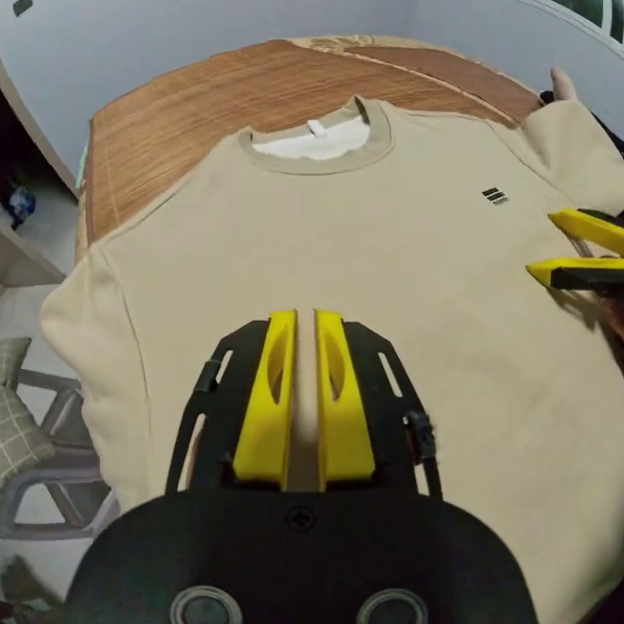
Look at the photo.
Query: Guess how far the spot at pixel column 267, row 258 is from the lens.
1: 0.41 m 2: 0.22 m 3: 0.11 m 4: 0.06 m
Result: 2: 0.22 m
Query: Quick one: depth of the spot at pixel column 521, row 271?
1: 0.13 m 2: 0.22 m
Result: 2: 0.22 m
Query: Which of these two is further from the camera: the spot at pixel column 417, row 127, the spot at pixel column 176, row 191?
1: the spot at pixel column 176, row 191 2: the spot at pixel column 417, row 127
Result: 2: the spot at pixel column 417, row 127
